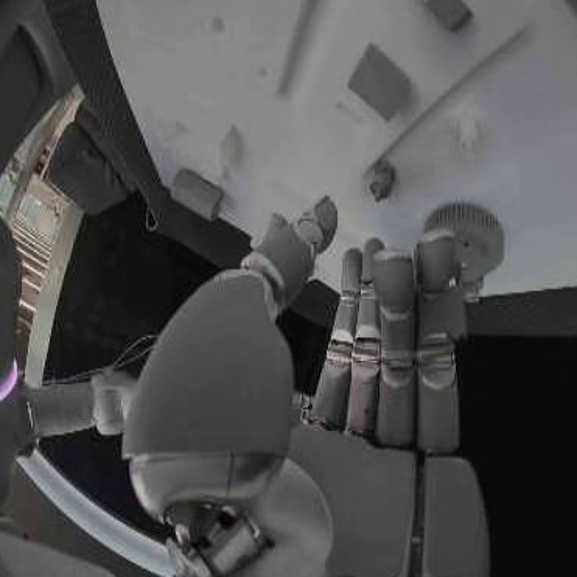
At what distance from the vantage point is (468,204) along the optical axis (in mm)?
95

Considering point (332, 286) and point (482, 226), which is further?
point (332, 286)

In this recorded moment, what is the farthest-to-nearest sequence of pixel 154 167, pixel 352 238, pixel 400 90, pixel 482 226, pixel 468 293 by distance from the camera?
pixel 154 167
pixel 352 238
pixel 468 293
pixel 482 226
pixel 400 90

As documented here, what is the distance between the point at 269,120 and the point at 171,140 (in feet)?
0.398

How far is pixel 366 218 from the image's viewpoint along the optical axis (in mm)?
161

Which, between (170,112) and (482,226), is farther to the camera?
(170,112)

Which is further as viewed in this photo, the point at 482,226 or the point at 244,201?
the point at 244,201

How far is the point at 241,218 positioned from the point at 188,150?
0.103 m

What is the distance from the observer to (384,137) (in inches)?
3.61

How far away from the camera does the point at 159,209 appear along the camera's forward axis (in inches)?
15.81

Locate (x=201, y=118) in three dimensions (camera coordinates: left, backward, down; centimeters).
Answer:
(7.1, -14.0, -10.9)

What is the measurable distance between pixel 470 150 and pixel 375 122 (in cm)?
4.8

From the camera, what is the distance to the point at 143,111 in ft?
0.494

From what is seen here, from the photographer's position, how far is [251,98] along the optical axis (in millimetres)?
113

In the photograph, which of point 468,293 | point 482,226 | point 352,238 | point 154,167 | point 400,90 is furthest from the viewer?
point 154,167

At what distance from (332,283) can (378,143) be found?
227 mm

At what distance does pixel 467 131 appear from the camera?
0.207 ft

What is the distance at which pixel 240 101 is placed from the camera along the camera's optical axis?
0.118 m

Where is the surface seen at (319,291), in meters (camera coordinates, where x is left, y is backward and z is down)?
(-0.058, -0.384, 0.004)

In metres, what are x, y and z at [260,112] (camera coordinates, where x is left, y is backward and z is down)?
(0.020, -0.121, -0.094)

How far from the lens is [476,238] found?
95 mm

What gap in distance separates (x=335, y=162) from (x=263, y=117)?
0.177 feet

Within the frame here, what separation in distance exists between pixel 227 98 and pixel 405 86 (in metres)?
0.111
